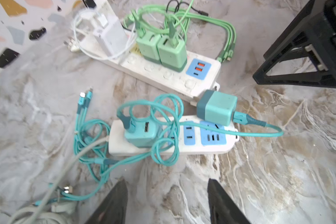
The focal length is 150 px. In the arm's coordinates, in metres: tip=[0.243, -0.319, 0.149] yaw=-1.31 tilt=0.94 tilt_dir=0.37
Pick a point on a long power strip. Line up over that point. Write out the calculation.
Long power strip: pixel (165, 77)
Spot straight below the gripper: (182, 184)
Gap right in the image: about -0.019 m
Gap up in the image: about 0.152 m
Image right, in the arm's axes = (cos(yaw), sin(yaw)) = (cos(-1.31), sin(-1.31)) = (0.258, -0.966)
Image up, in the arm's axes = (-sin(yaw), cos(yaw)) = (0.966, 0.258)
Move = gap right * image right + gap up * image up = -0.019 * (0.258, -0.966) + 0.152 * (0.966, 0.258) = (0.142, 0.058) m
Goal = tip + move = (0.243, -0.319) + (0.142, 0.058) = (0.385, -0.261) m
Distance to move = sqrt(0.142^2 + 0.058^2) = 0.153 m
Lined up to begin with (within 0.02 m)? 0.153 >= 0.02, so no
